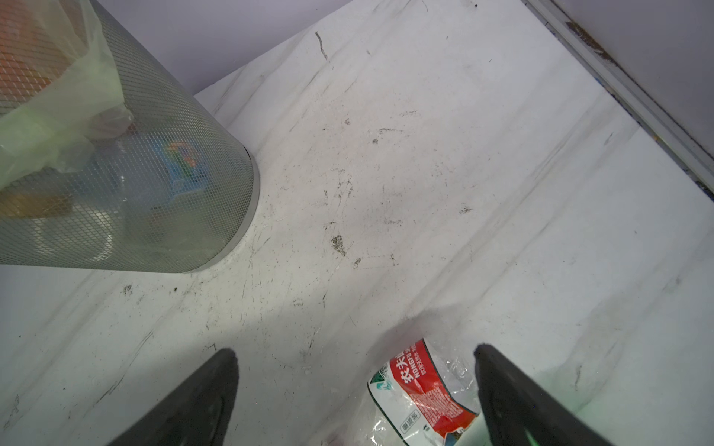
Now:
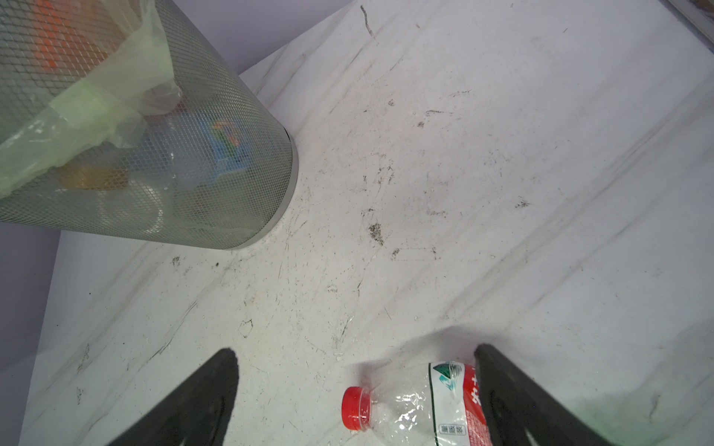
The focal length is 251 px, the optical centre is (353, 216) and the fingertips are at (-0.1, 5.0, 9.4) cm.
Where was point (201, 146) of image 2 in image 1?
[155, 168]
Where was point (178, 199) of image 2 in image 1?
[130, 222]
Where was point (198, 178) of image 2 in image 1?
[152, 200]
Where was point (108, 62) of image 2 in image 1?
[51, 88]
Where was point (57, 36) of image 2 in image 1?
out of view
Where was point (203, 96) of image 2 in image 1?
[156, 118]
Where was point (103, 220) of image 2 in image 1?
[42, 250]
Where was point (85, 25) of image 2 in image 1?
[24, 51]
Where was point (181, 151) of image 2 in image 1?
[132, 173]
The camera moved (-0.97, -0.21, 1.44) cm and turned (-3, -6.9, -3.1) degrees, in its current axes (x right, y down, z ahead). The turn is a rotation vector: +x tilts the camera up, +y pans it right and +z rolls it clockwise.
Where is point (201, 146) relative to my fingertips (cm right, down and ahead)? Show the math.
In image 1: (155, 168)
Lens distortion: small
With the camera's turn undone = (155, 168) rotated by (3, 6.9, 3.1) degrees = (201, 149)
Parallax in y = 149 - 146 = 3 px, too small to triangulate
Depth by eye: about 23.4 cm
Right of the camera: about -14.1 cm
Down from the camera: about -6.0 cm
From the fingertips = (right, down, depth) - fingertips = (-14.1, -6.0, 23.4) - (-0.1, 5.0, 9.4) = (-14.0, -11.0, 14.0) cm
Would the fingertips close on that exact spot? no
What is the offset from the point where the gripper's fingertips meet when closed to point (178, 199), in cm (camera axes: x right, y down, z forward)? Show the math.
In image 1: (130, 222)
Lens distortion: small
With the camera's turn undone = (130, 222) rotated by (3, 6.9, 3.1) degrees = (179, 199)
Parallax in x = 179 - 178 = 1 px, too small to triangulate
Depth by eye: about 23.9 cm
Right of the camera = (x - centre x) * depth / focal length = (178 - 353) * 23.9 / 251 = -16.7 cm
Down from the camera = (y - centre y) * depth / focal length = (199 - 216) * 23.9 / 251 = -1.6 cm
From the fingertips = (right, down, depth) - fingertips = (-16.7, -1.6, 23.9) - (-0.1, 5.0, 9.4) = (-16.6, -6.6, 14.5) cm
Would the fingertips close on that exact spot? no
